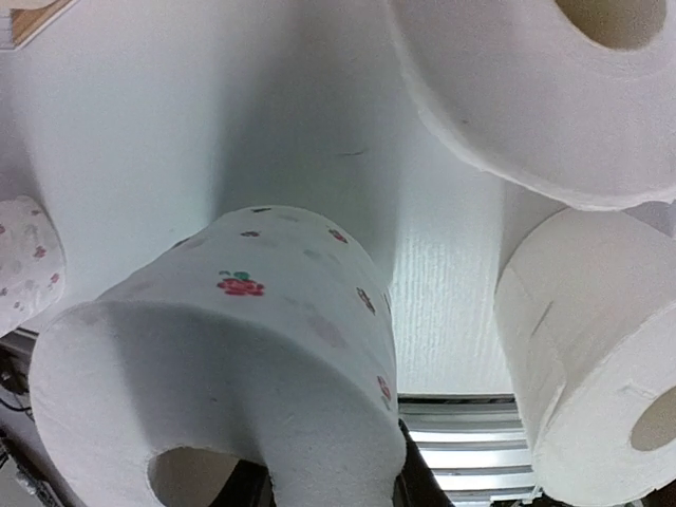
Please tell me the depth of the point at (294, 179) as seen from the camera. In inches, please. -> 7 in.
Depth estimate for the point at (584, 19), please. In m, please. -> Around 0.06 m.
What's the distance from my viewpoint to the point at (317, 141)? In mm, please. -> I'd say 177 mm.
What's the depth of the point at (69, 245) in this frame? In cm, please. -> Close to 25 cm.
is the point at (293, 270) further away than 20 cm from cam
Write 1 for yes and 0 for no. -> 0
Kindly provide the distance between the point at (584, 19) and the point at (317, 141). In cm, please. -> 14 cm or so.
